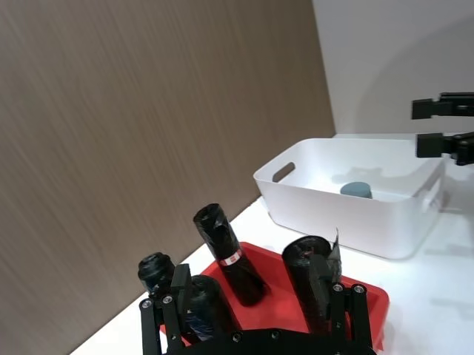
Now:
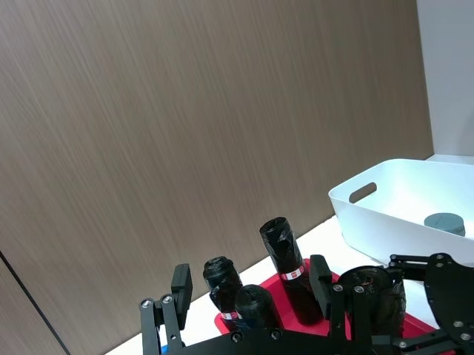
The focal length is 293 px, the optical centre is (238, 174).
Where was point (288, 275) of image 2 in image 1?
[227, 260]
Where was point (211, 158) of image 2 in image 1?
[129, 150]
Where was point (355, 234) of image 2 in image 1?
[282, 211]
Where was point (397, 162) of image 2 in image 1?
[310, 141]
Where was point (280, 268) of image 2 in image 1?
[218, 254]
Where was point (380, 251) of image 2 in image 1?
[305, 224]
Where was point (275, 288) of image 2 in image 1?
[216, 275]
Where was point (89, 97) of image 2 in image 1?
out of view
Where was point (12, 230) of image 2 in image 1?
out of view
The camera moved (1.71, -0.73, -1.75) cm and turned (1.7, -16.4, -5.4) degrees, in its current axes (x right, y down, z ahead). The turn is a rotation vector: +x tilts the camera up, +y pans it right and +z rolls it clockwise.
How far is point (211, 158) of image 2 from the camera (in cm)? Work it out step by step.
In image 1: (129, 150)
Lens distortion: small
Corrected for the turn = (129, 150) rotated by (-1.7, 16.4, 5.4) degrees = (220, 154)
Disparity in x = 220 − 211 = 9 px, too small to triangulate
Estimated depth ≈ 55.6 cm
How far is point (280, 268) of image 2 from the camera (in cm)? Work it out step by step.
In image 1: (218, 254)
Lens distortion: small
Corrected for the turn = (218, 254) rotated by (-1.7, 16.4, 5.4) degrees = (295, 267)
Disparity in x = 295 − 280 = 15 px
Pixels from centre = 295 − 238 = 57 px
Depth = (focal length × move right − pixels from centre × move ahead) / disparity = (293 × 1.71 − 57 × (-1.75)) / 15 = (501.03 − (-99.75)) / 15 = 600.78 / 15 = 40.1 cm
